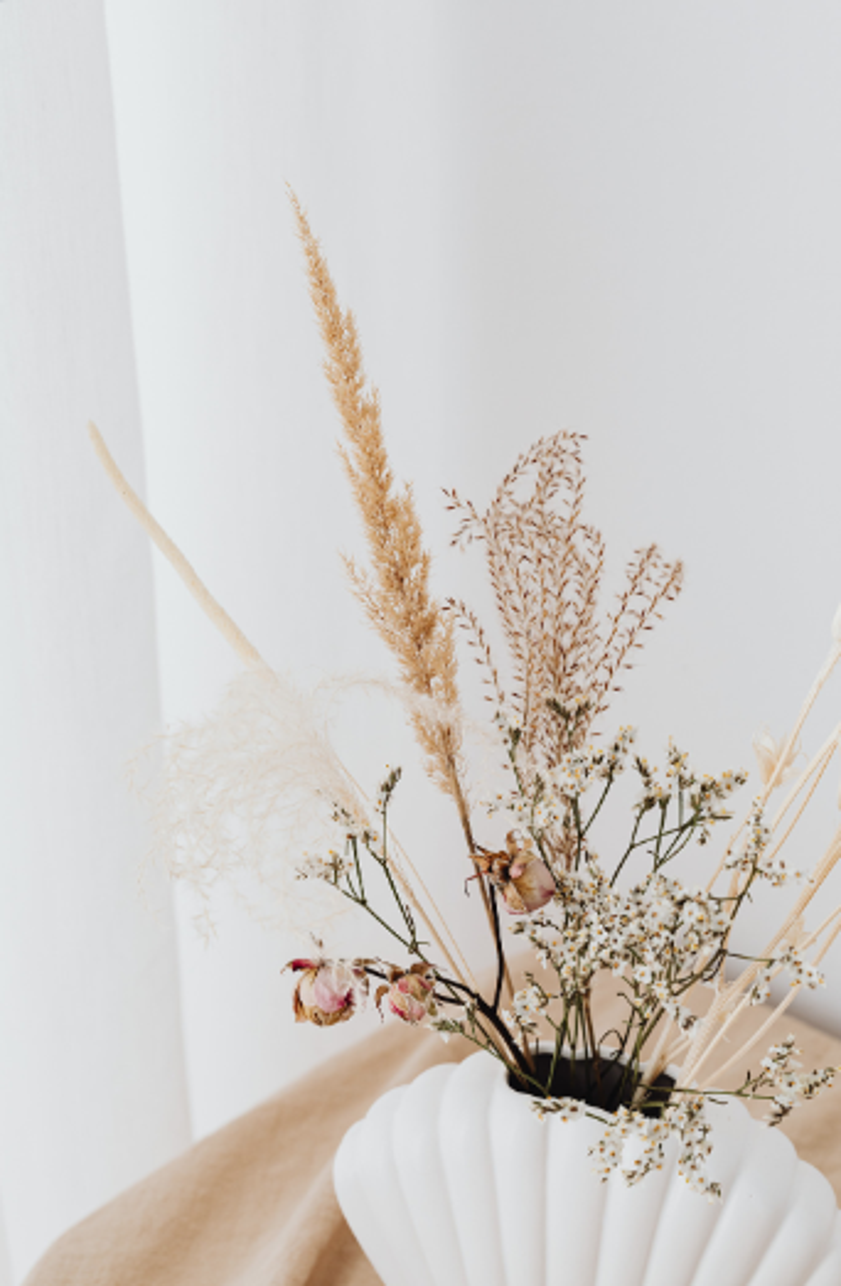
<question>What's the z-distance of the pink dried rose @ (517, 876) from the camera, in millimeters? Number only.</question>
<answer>553</answer>
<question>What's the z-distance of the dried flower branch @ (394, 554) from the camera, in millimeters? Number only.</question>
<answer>573</answer>
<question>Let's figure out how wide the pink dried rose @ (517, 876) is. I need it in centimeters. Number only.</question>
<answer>2.6</answer>
